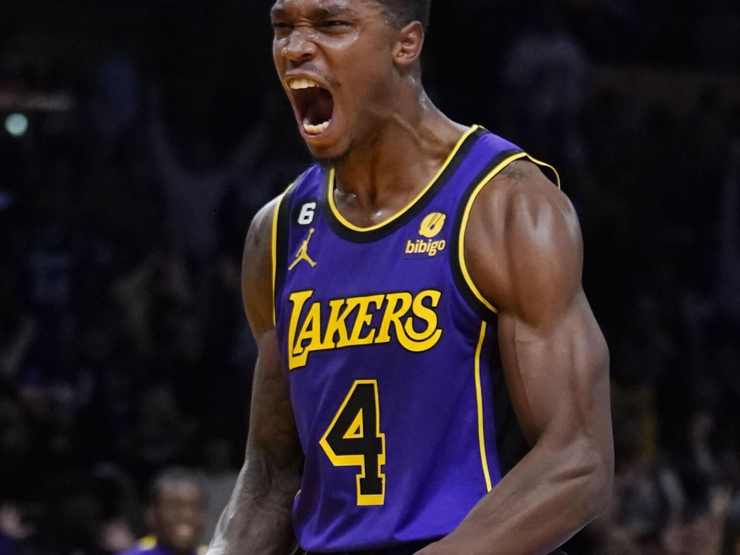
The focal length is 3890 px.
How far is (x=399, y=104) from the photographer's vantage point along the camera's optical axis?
757 cm

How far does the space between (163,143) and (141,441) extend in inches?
247

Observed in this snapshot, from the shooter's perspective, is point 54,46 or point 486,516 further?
point 54,46

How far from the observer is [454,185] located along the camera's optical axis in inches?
293

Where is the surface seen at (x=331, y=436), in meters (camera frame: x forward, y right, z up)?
(7.39, -0.07, -0.30)

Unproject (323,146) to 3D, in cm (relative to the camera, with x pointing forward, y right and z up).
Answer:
(743, -9, 25)

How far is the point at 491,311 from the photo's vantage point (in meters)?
7.24

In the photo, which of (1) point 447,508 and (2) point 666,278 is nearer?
(1) point 447,508

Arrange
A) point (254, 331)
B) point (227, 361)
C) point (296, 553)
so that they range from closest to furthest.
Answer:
point (254, 331), point (296, 553), point (227, 361)

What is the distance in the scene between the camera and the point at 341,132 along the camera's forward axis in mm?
7409

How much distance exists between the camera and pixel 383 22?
7404 mm

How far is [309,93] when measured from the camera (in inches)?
294

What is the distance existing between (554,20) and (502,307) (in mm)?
23649

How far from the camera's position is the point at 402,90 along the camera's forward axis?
7556 mm

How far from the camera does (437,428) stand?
720 cm

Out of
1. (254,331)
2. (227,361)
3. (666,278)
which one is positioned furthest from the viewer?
(666,278)

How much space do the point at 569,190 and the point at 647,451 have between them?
4580 mm

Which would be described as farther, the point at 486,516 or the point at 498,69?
the point at 498,69

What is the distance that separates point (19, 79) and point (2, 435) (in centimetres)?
837

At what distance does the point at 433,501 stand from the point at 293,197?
3.79 feet

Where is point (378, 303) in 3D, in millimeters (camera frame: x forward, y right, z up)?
(7329, 15, -49)

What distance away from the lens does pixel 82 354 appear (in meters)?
24.2

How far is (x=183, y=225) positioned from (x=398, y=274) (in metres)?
20.3
